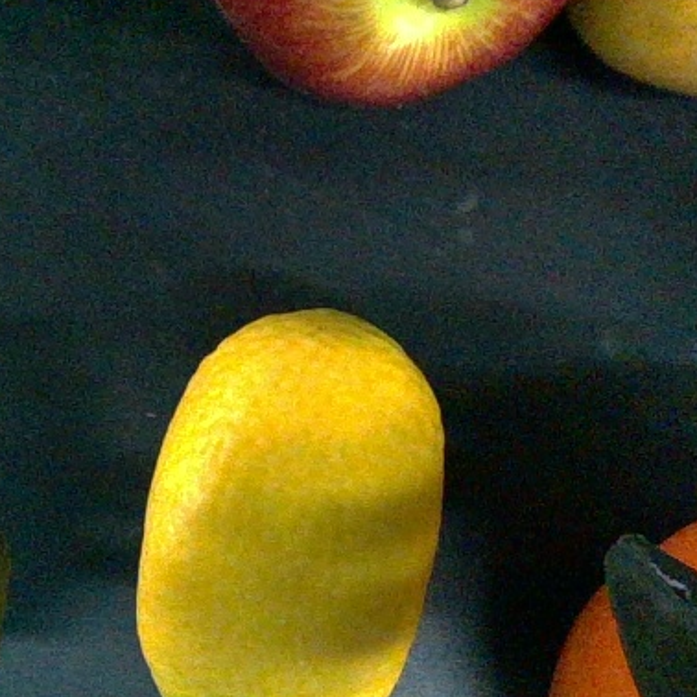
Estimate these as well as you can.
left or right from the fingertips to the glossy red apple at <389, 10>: Right.
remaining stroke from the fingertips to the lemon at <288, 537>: 1.0 centimeters.
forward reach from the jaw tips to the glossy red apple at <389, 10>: 7.0 centimeters.
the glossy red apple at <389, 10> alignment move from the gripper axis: Right 1.8 centimeters; up 6.4 centimeters.
